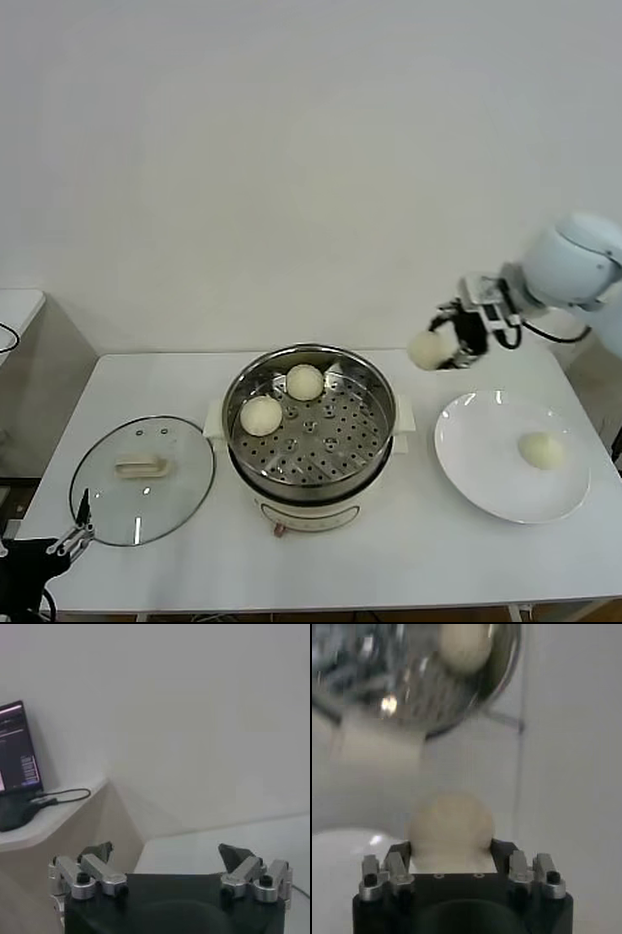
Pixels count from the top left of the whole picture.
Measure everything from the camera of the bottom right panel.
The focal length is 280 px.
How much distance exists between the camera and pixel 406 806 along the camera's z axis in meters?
0.479

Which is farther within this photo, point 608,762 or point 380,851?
point 608,762

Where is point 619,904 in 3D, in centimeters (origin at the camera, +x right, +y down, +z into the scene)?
(37.4, 30.8, 71.2)

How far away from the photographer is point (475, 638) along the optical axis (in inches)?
13.65

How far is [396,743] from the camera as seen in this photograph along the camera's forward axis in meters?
0.280

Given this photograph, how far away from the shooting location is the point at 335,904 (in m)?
0.401

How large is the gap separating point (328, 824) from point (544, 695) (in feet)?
1.756

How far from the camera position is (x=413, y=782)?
49.0 centimetres

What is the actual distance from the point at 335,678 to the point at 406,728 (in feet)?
0.351

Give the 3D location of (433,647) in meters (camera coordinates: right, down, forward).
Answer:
(-0.046, -0.178, 0.375)

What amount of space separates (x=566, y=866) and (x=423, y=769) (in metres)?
0.396

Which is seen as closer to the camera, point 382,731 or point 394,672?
point 382,731

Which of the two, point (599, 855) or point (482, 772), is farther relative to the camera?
point (599, 855)

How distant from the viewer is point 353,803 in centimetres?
43.3

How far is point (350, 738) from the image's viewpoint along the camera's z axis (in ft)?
0.845

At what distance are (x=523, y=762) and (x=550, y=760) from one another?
76mm

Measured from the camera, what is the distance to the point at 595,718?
74.9cm
